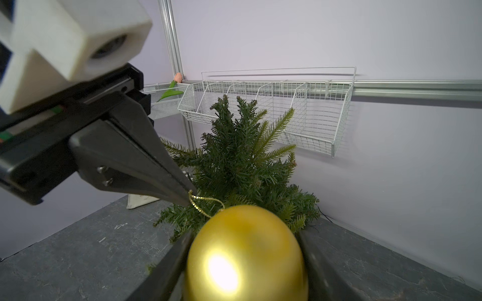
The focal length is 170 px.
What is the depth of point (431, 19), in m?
0.303
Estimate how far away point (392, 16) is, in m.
0.333
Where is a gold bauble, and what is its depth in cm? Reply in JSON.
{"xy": [246, 264], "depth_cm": 6.6}
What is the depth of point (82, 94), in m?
0.094
